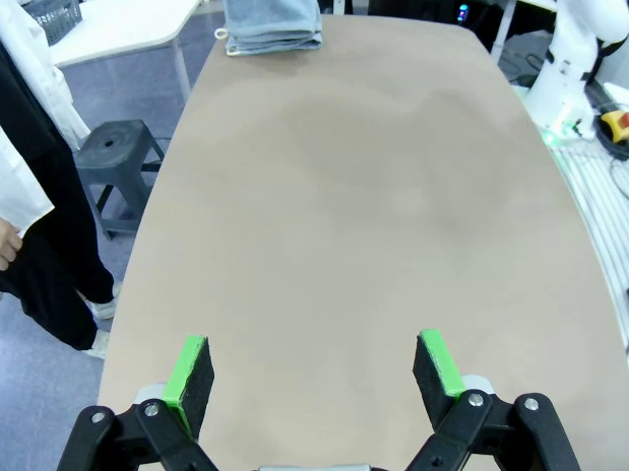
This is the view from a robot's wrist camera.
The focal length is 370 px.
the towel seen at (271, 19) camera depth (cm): 59.2
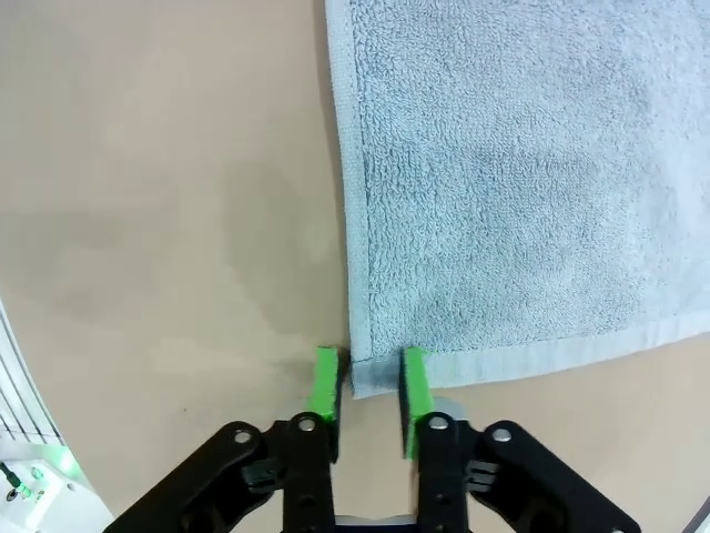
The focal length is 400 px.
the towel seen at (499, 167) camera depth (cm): 13.3
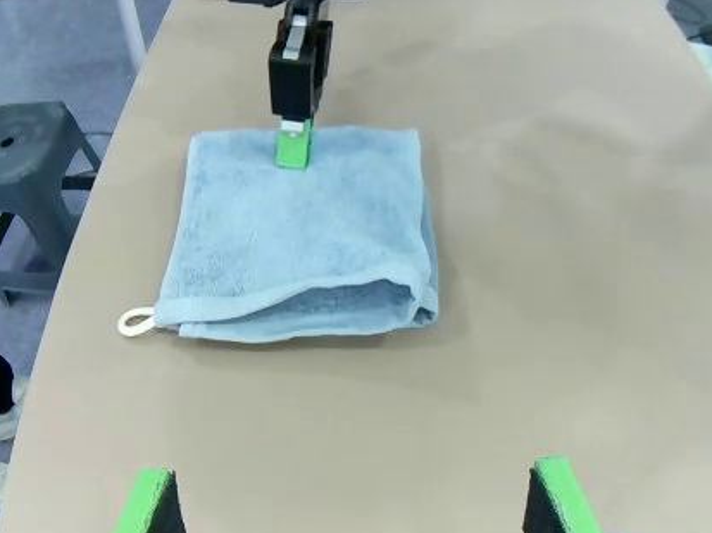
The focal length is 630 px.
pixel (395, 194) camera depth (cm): 45.2
